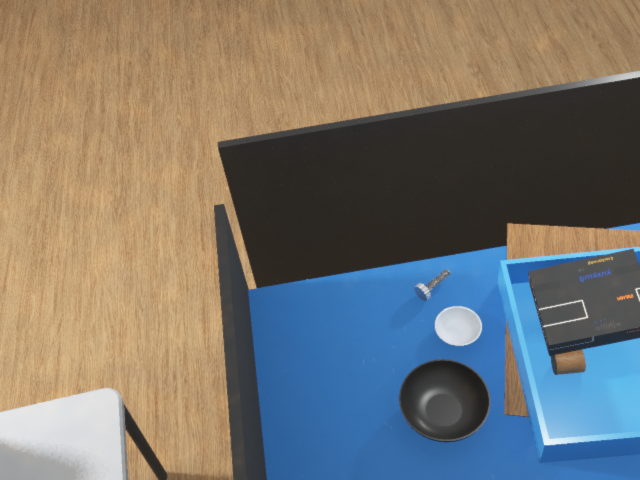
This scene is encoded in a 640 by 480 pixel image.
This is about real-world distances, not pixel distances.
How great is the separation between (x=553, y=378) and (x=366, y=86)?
1.796 meters

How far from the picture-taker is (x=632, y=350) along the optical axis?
1560mm

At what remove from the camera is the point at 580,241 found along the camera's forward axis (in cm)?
173.8

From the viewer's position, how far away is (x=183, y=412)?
229.9 centimetres

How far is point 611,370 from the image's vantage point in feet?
5.046

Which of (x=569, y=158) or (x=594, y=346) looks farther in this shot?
(x=569, y=158)

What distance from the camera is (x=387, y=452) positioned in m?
1.485

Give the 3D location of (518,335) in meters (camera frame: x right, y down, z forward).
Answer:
(0.375, 0.180, 1.523)

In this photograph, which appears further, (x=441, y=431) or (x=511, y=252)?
(x=511, y=252)

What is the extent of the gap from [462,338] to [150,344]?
1.167m

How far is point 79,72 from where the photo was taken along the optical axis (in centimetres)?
332.5

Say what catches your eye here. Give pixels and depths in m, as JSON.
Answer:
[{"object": "cylinder", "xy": [568, 362], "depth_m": 1.511}]

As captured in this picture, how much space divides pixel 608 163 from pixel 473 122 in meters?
0.421

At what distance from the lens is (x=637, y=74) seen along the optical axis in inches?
72.15

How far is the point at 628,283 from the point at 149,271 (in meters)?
1.607

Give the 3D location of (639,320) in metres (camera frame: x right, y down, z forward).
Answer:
(0.575, 0.145, 1.451)

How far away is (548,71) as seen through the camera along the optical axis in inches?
119.99

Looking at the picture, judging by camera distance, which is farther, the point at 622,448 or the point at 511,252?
the point at 511,252
